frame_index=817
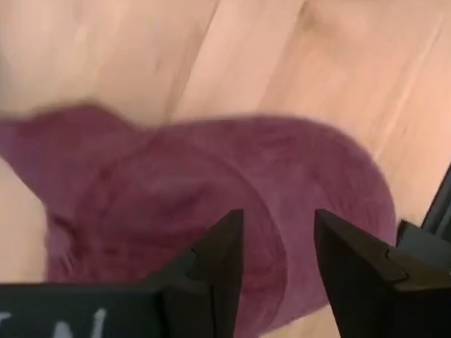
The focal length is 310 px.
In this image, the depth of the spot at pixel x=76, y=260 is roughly 19.2 cm.
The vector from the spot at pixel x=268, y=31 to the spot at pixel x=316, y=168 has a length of 10.3 cm.
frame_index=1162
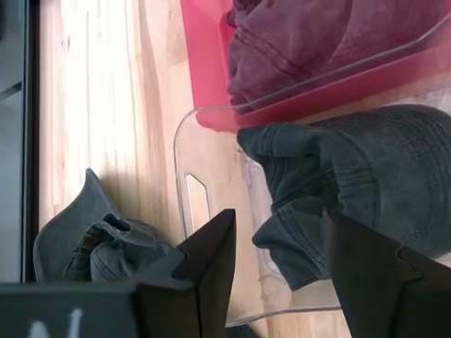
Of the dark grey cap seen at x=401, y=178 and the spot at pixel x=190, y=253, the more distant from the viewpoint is the dark grey cap seen at x=401, y=178.
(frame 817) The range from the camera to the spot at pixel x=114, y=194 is 18.9 cm.
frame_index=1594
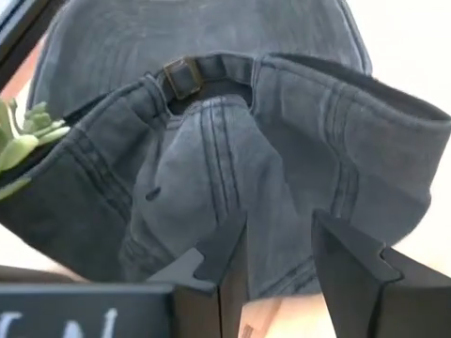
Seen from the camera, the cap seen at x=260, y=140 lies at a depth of 14.6 cm.
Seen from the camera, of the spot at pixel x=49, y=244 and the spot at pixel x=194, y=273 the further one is the spot at pixel x=49, y=244.
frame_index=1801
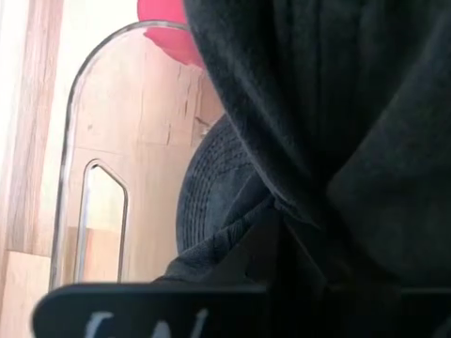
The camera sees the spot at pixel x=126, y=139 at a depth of 21.4 cm.
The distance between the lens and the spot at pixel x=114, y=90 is 21.5 cm.
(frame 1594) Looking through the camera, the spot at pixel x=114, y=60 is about 20.0 cm away.
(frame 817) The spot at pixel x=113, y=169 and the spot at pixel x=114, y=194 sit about 1.5 cm from each other.
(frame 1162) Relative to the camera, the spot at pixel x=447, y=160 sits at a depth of 21.8 cm.
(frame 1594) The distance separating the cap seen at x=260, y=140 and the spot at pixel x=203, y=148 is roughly 2.8 cm.
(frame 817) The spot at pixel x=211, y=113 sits 20.6 cm from the camera.
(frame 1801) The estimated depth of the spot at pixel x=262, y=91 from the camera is 9.3 cm.
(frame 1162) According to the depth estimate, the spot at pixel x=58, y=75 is 58.8 cm from the camera.
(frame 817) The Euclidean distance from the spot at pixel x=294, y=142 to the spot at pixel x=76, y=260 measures 16.2 cm.
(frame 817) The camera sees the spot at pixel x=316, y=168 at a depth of 22.4 cm.
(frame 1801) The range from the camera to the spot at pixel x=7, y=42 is 23.1 cm.
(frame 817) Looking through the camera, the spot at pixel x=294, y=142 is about 21.9 cm away.
